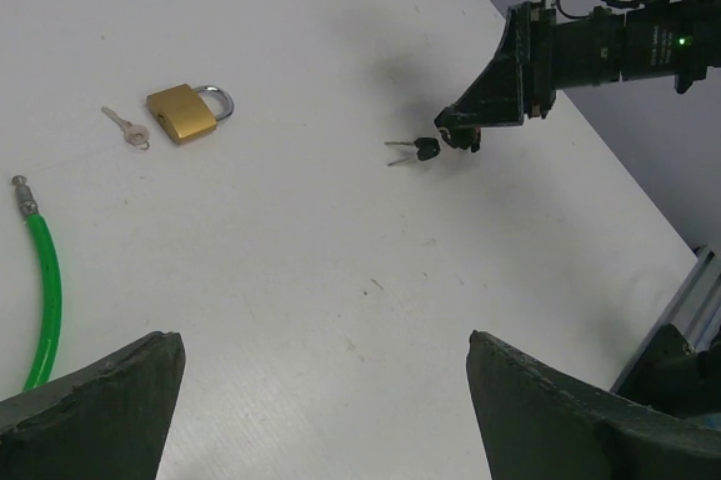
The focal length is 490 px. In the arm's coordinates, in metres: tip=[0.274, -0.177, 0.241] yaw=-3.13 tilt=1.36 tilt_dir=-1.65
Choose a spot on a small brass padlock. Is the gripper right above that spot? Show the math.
Small brass padlock: at (178, 108)
Where the gripper would land: (196, 443)
Gap right in the picture ≈ -0.054 m
Gap up in the picture ≈ 0.265 m
Picture right, in the arm's axes = (cos(yaw), sin(yaw)) = (cos(-3.13), sin(-3.13)) = (-1.000, -0.012)
Picture up, in the arm's axes = (-sin(yaw), cos(yaw)) = (0.012, -1.000)
Move = gap right * picture right + gap up * picture up = -0.054 * (-1.000, -0.012) + 0.265 * (0.012, -1.000) = (0.057, -0.264) m
New position = tip + move = (0.274, -0.177) + (0.057, -0.264) = (0.331, -0.441) m
Distance to move = sqrt(0.057^2 + (-0.264)^2) = 0.270 m
Lined up (within 0.02 m)? 0.270 >= 0.02, so no
